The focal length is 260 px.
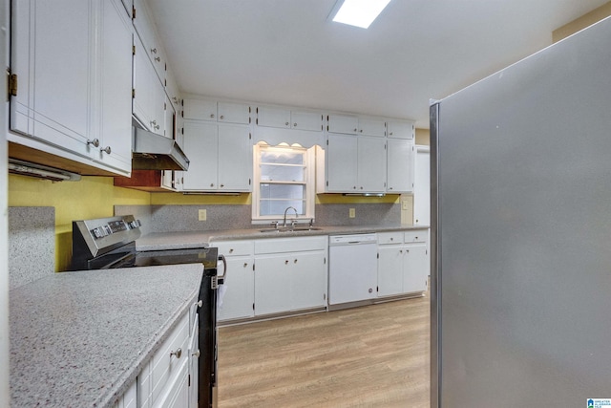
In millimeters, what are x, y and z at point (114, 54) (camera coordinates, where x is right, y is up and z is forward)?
(-802, 624, 1086)

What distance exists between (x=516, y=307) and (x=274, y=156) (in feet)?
9.70

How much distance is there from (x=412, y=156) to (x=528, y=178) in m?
3.16

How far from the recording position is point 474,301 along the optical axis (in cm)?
82

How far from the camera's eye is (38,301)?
847 millimetres

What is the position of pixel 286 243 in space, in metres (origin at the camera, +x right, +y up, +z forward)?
(-0.20, -0.42, 2.76)

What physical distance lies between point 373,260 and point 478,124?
2.49 metres

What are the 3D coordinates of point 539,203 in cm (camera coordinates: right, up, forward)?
(59, 0, 65)

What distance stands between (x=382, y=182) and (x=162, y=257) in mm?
2750

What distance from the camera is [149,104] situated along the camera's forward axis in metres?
1.61

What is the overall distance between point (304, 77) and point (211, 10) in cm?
100

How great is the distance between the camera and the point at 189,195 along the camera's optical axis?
294 centimetres

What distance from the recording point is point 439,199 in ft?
3.16

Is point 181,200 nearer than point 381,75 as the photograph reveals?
No

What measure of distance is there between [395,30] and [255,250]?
85.8 inches

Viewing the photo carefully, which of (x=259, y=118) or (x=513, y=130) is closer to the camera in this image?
(x=513, y=130)

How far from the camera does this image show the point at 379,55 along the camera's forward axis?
6.75ft

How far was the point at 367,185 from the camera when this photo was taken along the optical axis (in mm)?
3424

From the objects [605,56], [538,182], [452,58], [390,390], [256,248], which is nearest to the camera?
[605,56]

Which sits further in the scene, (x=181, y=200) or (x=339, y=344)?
(x=181, y=200)

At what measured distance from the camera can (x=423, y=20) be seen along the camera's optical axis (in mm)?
1643

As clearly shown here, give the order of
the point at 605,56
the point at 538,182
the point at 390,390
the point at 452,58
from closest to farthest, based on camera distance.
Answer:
the point at 605,56
the point at 538,182
the point at 390,390
the point at 452,58

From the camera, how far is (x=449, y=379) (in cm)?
91
